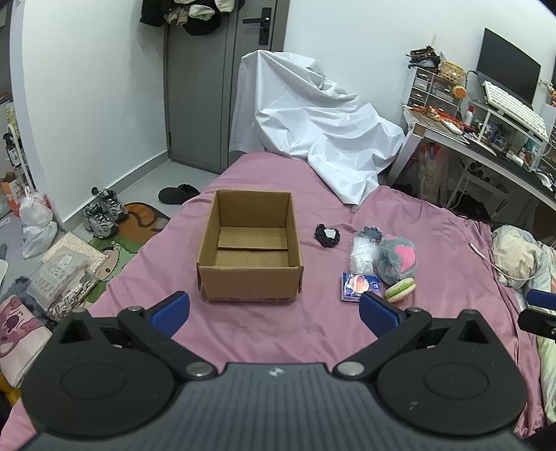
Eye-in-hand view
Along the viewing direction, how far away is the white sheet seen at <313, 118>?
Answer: 35.4 in or so.
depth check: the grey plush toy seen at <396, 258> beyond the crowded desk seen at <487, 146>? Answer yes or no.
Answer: No.
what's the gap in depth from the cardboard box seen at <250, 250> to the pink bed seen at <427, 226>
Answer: It's 4.3 in deeper.
